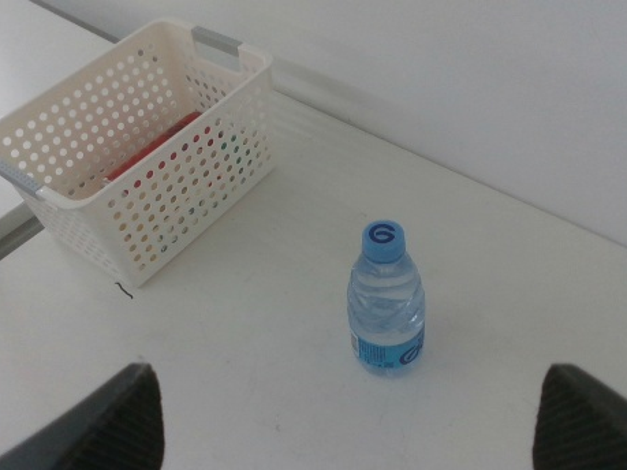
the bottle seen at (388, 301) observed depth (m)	0.48
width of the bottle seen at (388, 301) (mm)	61
